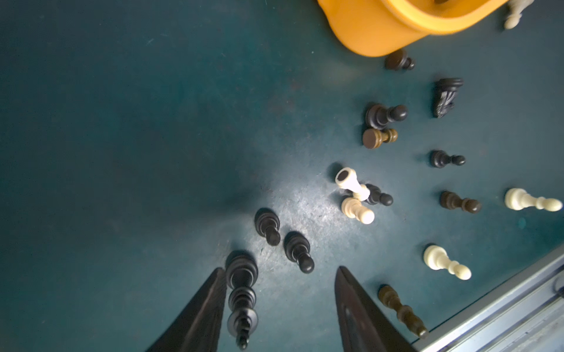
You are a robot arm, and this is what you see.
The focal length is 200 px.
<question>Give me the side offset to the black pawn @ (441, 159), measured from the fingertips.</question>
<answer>14.5 centimetres to the right</answer>
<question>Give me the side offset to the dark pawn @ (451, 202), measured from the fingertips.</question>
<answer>15.7 centimetres to the right</answer>
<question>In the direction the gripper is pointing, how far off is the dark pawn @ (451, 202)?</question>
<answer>8.7 centimetres</answer>
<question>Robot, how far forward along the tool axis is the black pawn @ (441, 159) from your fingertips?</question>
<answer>9.9 centimetres</answer>
